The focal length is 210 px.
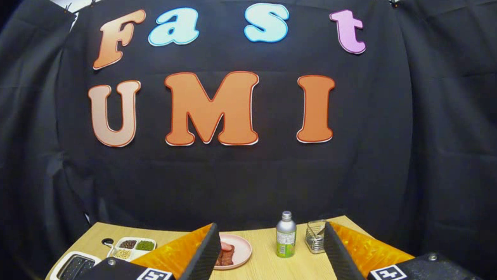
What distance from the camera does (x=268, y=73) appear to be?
76.4 cm

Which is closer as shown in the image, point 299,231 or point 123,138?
point 299,231

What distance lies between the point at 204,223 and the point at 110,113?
0.696m

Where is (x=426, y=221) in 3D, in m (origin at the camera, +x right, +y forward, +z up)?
(0.817, 0.629, -0.443)

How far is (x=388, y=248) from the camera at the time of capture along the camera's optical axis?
0.081 metres

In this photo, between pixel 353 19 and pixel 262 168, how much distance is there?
0.912 meters

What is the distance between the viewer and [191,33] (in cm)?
73.3

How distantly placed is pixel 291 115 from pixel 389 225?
842 mm

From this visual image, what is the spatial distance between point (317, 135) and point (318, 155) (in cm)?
9.4

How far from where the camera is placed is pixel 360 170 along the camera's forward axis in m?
0.817

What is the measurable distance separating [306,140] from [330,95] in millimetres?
233

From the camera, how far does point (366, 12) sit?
739mm

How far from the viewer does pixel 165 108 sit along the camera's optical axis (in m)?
0.773

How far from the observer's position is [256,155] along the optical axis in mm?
808

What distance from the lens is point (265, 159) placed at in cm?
81.0

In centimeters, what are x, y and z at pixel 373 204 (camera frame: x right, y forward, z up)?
(58.5, 81.7, -35.4)

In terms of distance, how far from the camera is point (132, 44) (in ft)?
2.402

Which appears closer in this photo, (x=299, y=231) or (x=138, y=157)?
(x=299, y=231)

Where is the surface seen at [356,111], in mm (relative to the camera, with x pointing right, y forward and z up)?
(459, 796, 143)

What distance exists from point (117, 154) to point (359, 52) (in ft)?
3.970
